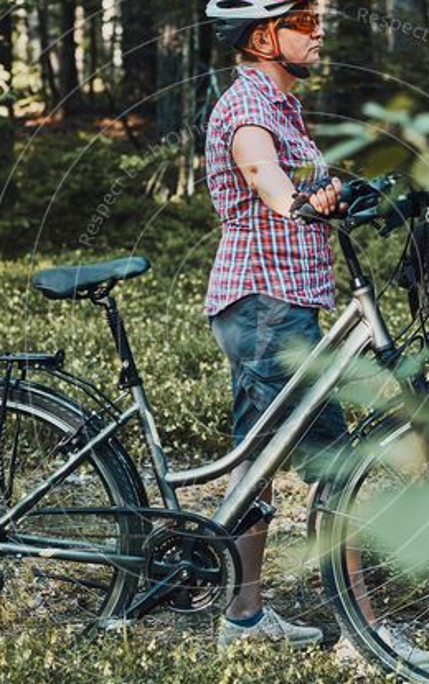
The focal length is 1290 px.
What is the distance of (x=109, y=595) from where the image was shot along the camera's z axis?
4.87 meters

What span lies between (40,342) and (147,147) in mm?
6701

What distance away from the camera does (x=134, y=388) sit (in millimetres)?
4687

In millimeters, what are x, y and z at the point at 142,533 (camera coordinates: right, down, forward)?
(-260, 694, 4673)

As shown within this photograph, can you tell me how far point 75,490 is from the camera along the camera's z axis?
4.82m

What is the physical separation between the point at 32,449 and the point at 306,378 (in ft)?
4.05

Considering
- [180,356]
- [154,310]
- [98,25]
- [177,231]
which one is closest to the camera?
[180,356]

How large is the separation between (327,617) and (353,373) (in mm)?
1395

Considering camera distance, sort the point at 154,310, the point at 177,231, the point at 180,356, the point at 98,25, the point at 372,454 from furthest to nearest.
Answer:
the point at 98,25, the point at 177,231, the point at 154,310, the point at 180,356, the point at 372,454

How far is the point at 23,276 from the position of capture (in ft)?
41.2

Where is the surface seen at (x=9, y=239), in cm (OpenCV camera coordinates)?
(-240, -120, 1521)

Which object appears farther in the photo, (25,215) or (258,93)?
(25,215)

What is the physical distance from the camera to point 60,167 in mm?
15508

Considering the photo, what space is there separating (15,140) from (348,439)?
1245 centimetres

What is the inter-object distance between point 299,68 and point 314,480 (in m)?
1.47

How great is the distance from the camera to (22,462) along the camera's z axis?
4.90m

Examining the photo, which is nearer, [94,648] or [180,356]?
[94,648]

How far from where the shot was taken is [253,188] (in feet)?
14.8

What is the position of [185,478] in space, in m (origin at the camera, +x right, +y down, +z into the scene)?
(-0.11, 0.50, 4.71)

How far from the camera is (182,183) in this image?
589 inches

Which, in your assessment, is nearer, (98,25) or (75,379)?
(75,379)

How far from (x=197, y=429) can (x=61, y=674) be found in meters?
3.22

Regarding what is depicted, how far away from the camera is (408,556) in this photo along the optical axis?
82.4 inches
